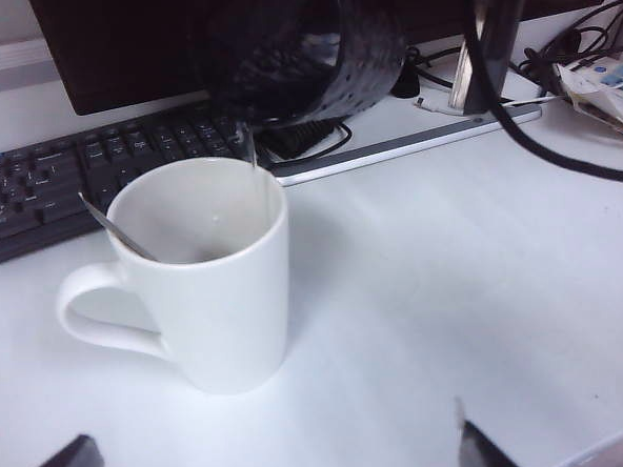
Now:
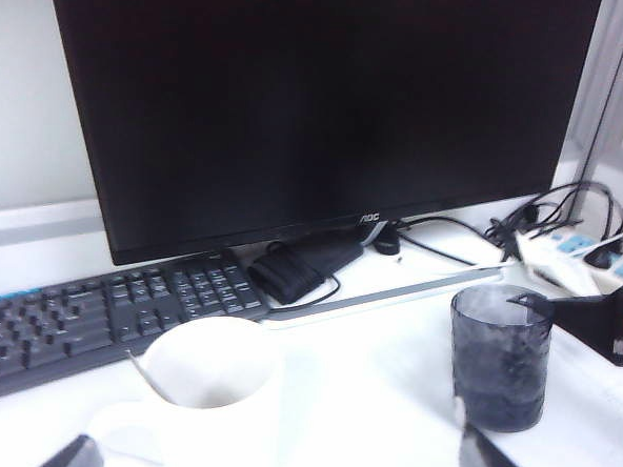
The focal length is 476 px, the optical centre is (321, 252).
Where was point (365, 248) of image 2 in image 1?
[379, 91]
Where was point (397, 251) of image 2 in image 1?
[416, 93]
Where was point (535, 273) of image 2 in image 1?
[580, 107]
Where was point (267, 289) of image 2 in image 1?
[266, 142]
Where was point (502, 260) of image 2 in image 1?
[540, 95]
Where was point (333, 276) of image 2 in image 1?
[342, 124]
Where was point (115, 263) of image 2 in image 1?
[77, 112]
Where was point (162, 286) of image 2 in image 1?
[142, 143]
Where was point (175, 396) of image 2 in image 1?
[157, 254]
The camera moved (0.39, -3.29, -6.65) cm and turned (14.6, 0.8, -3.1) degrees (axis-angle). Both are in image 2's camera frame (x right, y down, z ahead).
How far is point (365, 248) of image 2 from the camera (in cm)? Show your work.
Same point in image 1: (379, 91)
Lens distortion: small
With the camera's turn undone = (379, 91) rotated by (-14.6, -0.8, 3.1) degrees = (375, 221)
Shift in y = 221 - 248 = -27 px
Pixels from centre = 221 - 252 = -31 px
Depth = (focal length * move down - pixels from centre * move ahead) / shift = (476 * (-3.29) - (-31) * (-6.65)) / (-27) = (-1566.04 - 206.15) / (-27) = -1772.19 / (-27) = 65.6 cm
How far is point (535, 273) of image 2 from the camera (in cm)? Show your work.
Same point in image 1: (580, 107)
Lens distortion: small
With the camera's turn undone = (580, 107) rotated by (-14.6, -0.8, 3.1) degrees = (565, 246)
Shift in x = 565 - 535 = 30 px
Pixels from centre = 565 - 321 = 244 px
Depth = (focal length * move right - pixels from centre * move ahead) / shift = (476 * 0.39 - 244 * (-6.65)) / 30 = (185.64 - (-1622.6)) / 30 = 1808.24 / 30 = 60.3 cm
